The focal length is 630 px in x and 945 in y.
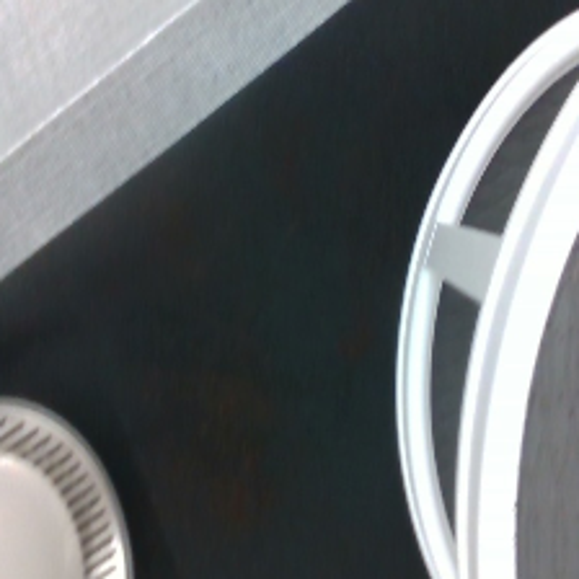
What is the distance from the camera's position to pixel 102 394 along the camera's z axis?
40.1 centimetres

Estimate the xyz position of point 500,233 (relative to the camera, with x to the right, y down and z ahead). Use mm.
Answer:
(122, -23, 385)

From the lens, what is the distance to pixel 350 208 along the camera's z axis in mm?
397

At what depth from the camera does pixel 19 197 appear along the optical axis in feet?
1.291

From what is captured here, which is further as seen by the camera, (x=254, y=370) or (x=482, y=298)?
(x=254, y=370)

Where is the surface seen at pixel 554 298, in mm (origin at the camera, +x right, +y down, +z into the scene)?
(89, 2, 224)

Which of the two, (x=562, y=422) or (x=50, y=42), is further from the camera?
(x=50, y=42)

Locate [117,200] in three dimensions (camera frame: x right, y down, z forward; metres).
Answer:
(-0.112, -0.037, 0.394)

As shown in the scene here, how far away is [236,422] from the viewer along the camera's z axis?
0.404 m

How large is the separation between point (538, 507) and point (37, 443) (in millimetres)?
280

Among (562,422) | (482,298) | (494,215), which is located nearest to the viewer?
(562,422)

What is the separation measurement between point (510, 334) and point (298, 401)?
0.200 m

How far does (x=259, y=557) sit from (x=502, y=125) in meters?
0.231

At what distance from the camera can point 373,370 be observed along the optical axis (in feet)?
1.325

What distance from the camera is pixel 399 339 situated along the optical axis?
39.4cm

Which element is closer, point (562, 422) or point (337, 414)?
point (562, 422)

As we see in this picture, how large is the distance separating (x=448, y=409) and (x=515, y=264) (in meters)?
0.174

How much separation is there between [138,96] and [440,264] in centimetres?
19.5

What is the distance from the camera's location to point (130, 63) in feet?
1.278

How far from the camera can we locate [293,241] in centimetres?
39.8

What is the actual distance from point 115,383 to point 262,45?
0.551 ft

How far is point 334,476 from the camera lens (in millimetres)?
407

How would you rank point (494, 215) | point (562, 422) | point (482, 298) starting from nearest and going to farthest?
1. point (562, 422)
2. point (482, 298)
3. point (494, 215)
